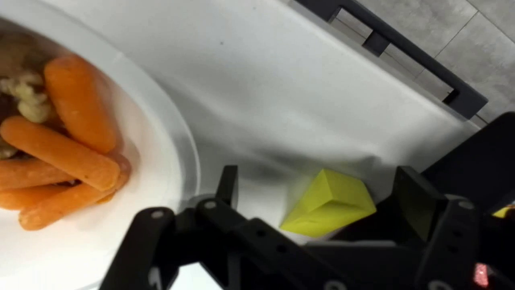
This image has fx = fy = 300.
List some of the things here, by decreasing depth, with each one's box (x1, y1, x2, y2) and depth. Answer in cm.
- yellow block: [280, 169, 376, 237], 15.6 cm
- orange baby carrot: [0, 185, 70, 210], 14.1 cm
- orange baby carrot: [19, 172, 128, 230], 14.0 cm
- orange baby carrot: [0, 116, 120, 191], 13.4 cm
- orange baby carrot: [0, 158, 76, 191], 13.3 cm
- orange baby carrot: [44, 55, 116, 154], 11.5 cm

